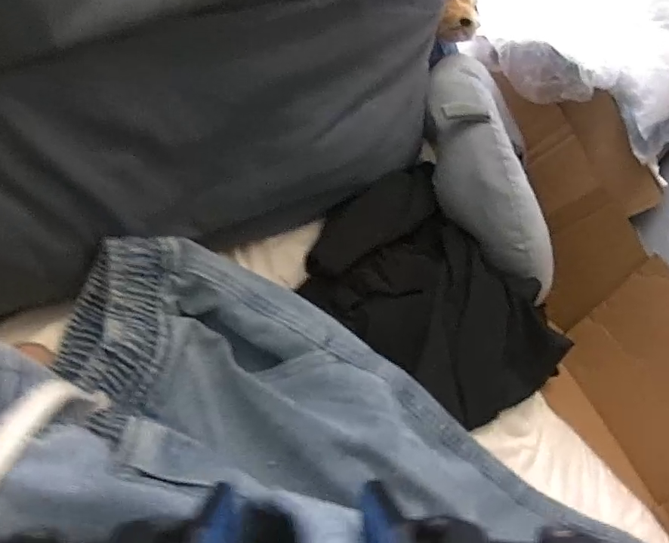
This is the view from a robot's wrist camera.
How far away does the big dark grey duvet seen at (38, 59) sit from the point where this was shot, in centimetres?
26.3 centimetres

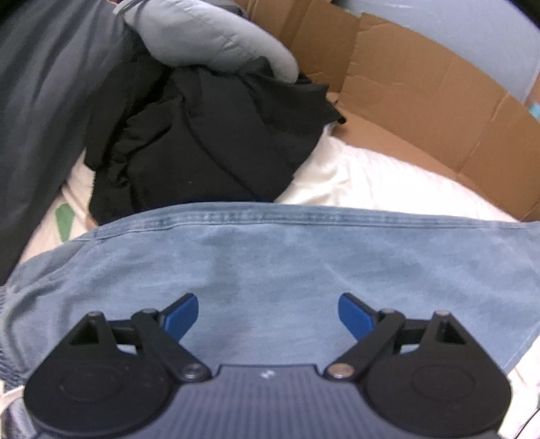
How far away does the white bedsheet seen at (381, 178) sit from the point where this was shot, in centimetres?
29.3 centimetres

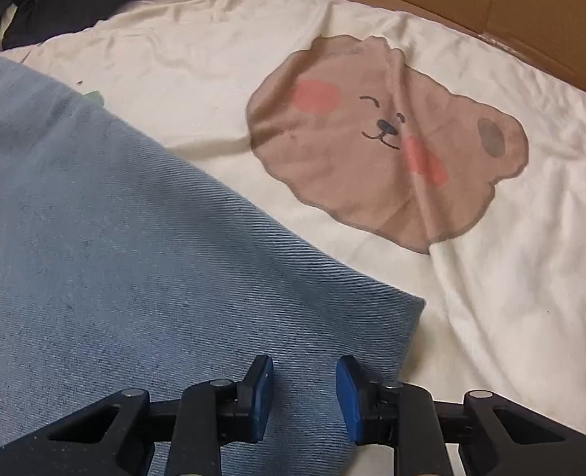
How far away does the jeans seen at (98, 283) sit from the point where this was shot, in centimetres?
18.2 centimetres

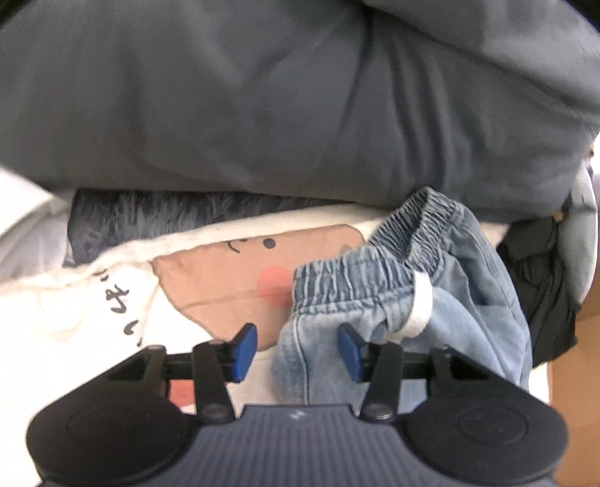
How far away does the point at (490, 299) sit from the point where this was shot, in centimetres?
26.1 centimetres

